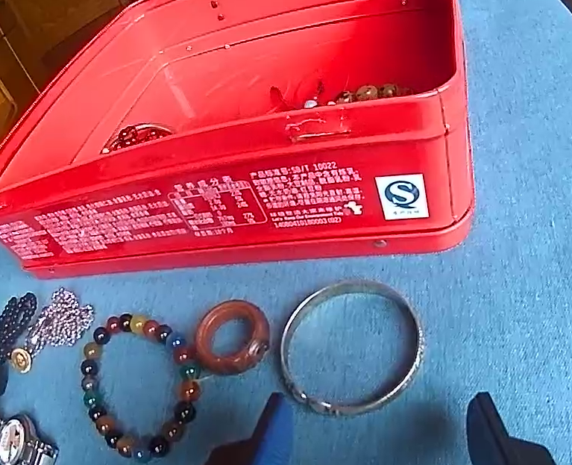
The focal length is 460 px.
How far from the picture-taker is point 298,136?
134mm

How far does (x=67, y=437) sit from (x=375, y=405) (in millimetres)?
134

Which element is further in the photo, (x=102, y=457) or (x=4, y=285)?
(x=4, y=285)

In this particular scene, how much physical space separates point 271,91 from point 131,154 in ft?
0.48

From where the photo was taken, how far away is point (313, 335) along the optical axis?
157 millimetres

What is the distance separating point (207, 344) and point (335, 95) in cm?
15.7

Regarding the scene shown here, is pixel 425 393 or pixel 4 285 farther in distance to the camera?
pixel 4 285

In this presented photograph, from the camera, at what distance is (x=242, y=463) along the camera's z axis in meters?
0.09

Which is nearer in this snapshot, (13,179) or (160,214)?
(160,214)

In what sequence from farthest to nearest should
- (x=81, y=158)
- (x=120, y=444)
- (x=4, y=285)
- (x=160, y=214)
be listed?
1. (x=81, y=158)
2. (x=4, y=285)
3. (x=160, y=214)
4. (x=120, y=444)

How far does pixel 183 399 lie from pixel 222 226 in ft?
0.21

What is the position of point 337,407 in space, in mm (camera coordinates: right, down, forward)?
(15, 53, 131)

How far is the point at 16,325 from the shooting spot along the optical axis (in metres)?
0.22

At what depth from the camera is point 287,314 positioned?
0.17 metres

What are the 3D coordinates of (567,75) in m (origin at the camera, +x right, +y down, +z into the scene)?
(0.149, -0.094, 0.209)

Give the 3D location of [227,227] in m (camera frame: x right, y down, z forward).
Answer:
(-0.023, -0.002, 0.174)

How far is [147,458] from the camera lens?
14.5 centimetres

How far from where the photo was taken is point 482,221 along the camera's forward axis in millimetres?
164

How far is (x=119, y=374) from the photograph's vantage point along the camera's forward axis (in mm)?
178

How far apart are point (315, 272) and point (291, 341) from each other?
0.03 metres

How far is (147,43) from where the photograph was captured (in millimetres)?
358

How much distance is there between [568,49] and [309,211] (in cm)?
20.4

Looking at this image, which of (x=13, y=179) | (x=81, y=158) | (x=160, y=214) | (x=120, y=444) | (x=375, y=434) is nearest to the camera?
(x=375, y=434)
